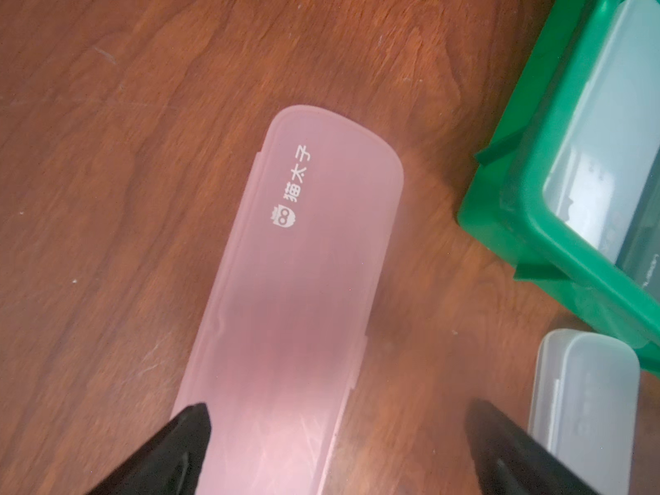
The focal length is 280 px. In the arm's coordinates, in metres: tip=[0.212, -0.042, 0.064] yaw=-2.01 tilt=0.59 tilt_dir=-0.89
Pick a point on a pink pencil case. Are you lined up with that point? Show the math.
Pink pencil case: at (273, 368)
Spot straight below the gripper: (317, 371)
Error right in the image ≈ -0.020 m
Error up in the image ≈ 0.003 m
Image right, in the arm's axes = (cos(yaw), sin(yaw)) = (cos(-2.01), sin(-2.01)) = (-0.425, -0.905)
Image up, in the arm's axes = (-sin(yaw), cos(yaw)) = (0.905, -0.425)
Move = error right × image right + error up × image up = -0.020 × (-0.425, -0.905) + 0.003 × (0.905, -0.425) = (0.011, 0.017) m
New position = tip + move = (0.212, -0.042) + (0.011, 0.017) = (0.223, -0.025) m
Distance to move = √(0.011² + 0.017²) = 0.02025 m
Lined up (within 0.02 m)? 0.02025 ≥ 0.02, so no
